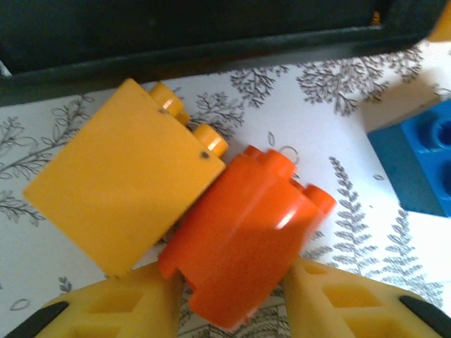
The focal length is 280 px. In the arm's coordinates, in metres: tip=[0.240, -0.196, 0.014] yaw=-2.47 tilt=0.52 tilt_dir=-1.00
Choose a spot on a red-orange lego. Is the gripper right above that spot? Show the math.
Red-orange lego: pixel (240, 239)
Where the gripper would land: (233, 269)
Offset right in the image ~ 0.000 m
Offset up in the image ~ 0.015 m
Image right, in the arm's axes = (cos(yaw), sin(yaw)) = (cos(-2.47), sin(-2.47)) = (-0.783, -0.622)
Image up, in the arm's axes = (-sin(yaw), cos(yaw)) = (0.622, -0.783)
Move = offset right * image right + offset up * image up = 0.000 * (-0.783, -0.622) + 0.015 * (0.622, -0.783) = (0.009, -0.012) m
Goal = tip + move = (0.240, -0.196) + (0.009, -0.012) = (0.249, -0.208) m
Distance to move = sqrt(0.009**2 + (-0.012)**2) = 0.015 m
Lined up (within 0.02 m)? 0.015 < 0.02, so yes
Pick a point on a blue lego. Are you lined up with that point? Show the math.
Blue lego: pixel (412, 148)
Where the gripper would land: (233, 269)
Offset right in the image ~ 0.052 m
Offset up in the image ~ 0.039 m
Image right, in the arm's axes = (cos(yaw), sin(yaw)) = (cos(-2.47), sin(-2.47)) = (-0.783, -0.622)
Image up, in the arm's axes = (-sin(yaw), cos(yaw)) = (0.622, -0.783)
Move = offset right * image right + offset up * image up = 0.052 * (-0.783, -0.622) + 0.039 * (0.622, -0.783) = (-0.016, -0.063) m
Goal = tip + move = (0.240, -0.196) + (-0.016, -0.063) = (0.224, -0.259) m
Distance to move = sqrt((-0.016)**2 + (-0.063)**2) = 0.065 m
Lined up (within 0.02 m)? 0.065 >= 0.02, so no
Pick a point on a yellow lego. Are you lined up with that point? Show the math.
Yellow lego: pixel (134, 169)
Where the gripper would land: (233, 269)
Offset right in the image ~ -0.024 m
Offset up in the image ~ 0.034 m
Image right, in the arm's axes = (cos(yaw), sin(yaw)) = (cos(-2.47), sin(-2.47)) = (-0.783, -0.622)
Image up, in the arm's axes = (-sin(yaw), cos(yaw)) = (0.622, -0.783)
Move = offset right * image right + offset up * image up = -0.024 * (-0.783, -0.622) + 0.034 * (0.622, -0.783) = (0.040, -0.012) m
Goal = tip + move = (0.240, -0.196) + (0.040, -0.012) = (0.280, -0.208) m
Distance to move = sqrt(0.040**2 + (-0.012)**2) = 0.042 m
Lined up (within 0.02 m)? 0.042 >= 0.02, so no
